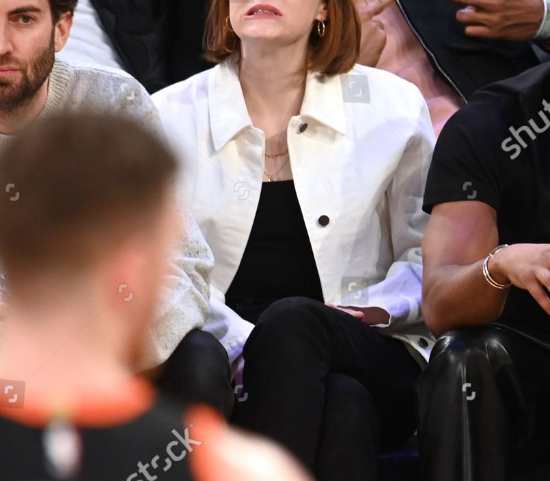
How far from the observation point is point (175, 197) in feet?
8.09

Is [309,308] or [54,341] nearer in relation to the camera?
[54,341]

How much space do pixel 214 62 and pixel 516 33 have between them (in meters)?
0.75

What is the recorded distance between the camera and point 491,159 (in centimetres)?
573

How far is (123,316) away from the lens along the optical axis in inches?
93.2

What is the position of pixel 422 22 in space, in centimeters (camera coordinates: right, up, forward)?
(35, 52, 706)

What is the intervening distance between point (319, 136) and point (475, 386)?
4.23 feet

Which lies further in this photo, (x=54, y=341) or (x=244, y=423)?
(x=244, y=423)

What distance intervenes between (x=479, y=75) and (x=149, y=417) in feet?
15.5

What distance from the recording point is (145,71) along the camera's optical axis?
7.03 m

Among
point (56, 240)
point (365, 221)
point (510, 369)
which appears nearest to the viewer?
point (56, 240)

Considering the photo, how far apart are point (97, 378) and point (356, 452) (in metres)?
2.77

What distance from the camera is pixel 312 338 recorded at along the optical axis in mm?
5213

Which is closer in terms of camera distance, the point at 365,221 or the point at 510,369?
the point at 510,369

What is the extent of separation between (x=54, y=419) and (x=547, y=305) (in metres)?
2.72

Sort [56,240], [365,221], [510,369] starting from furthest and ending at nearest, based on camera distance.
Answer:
[365,221]
[510,369]
[56,240]

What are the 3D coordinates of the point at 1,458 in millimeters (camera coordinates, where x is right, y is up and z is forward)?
(-214, -171, 2340)

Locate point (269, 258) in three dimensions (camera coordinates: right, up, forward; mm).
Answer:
(-11, -37, 6143)

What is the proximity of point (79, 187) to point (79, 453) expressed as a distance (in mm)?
208

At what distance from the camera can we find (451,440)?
16.7ft

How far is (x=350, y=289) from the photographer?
6118mm

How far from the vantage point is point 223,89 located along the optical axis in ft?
20.9

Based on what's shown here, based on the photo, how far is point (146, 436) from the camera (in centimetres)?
234
